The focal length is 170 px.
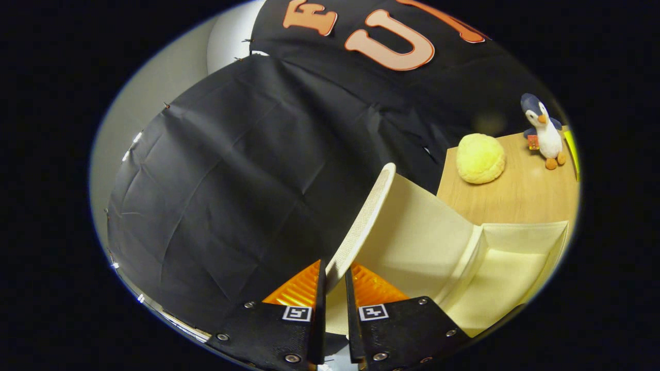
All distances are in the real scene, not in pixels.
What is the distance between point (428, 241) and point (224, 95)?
0.996m

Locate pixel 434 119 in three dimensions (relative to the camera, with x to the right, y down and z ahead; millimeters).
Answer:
(504, -423, 677)

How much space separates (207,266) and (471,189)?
1.014 meters

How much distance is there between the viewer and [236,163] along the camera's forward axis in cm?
58.3

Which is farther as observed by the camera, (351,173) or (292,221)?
(351,173)

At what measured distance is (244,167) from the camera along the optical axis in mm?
593

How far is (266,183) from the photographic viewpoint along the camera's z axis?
0.617m

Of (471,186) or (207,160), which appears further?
(207,160)

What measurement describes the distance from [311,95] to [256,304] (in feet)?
3.005

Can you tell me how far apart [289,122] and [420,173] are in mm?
776

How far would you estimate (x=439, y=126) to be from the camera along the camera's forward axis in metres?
0.698

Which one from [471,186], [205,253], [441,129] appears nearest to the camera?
[471,186]

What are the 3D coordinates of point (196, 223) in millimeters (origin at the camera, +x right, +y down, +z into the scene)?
(-544, 142, 488)

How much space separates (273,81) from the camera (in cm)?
65.6

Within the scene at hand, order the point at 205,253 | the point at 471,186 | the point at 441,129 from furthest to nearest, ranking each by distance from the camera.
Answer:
the point at 441,129 → the point at 205,253 → the point at 471,186

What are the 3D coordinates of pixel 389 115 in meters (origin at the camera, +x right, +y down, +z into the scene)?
(0.279, -0.458, 0.760)

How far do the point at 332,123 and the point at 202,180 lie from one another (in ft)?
2.162

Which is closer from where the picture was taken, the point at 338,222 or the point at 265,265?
the point at 265,265

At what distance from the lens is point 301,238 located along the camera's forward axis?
2.105 ft

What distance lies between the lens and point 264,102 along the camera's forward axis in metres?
0.651

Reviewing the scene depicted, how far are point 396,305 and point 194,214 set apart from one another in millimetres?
724

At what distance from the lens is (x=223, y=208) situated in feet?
1.770

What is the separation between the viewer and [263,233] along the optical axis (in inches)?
23.14
